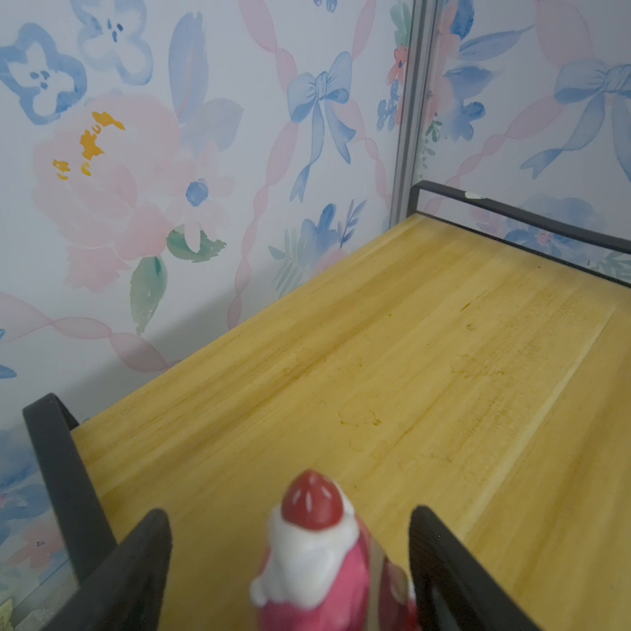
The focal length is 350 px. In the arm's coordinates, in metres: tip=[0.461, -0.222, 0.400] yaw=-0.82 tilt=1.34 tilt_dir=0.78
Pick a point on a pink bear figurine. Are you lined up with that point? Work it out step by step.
Pink bear figurine: at (330, 572)
Spot straight below the gripper: (286, 527)
Error right in the picture ≈ 0.010 m
Error up in the picture ≈ -0.015 m
Picture right, in the arm's axes = (cos(yaw), sin(yaw)) = (cos(-0.82), sin(-0.82)) = (0.682, -0.731)
Picture up, in the arm's axes = (-sin(yaw), cos(yaw)) = (0.731, 0.682)
Move = error right × picture right + error up × picture up = 0.010 × (0.682, -0.731) + (-0.015) × (0.731, 0.682) = (-0.004, -0.018) m
Target = tip + move = (0.461, -0.222) + (-0.004, -0.018) = (0.457, -0.240) m
Distance to move = √((-0.004)² + (-0.018)²) = 0.018 m
Lined up (within 0.02 m)? 0.018 < 0.02, so yes
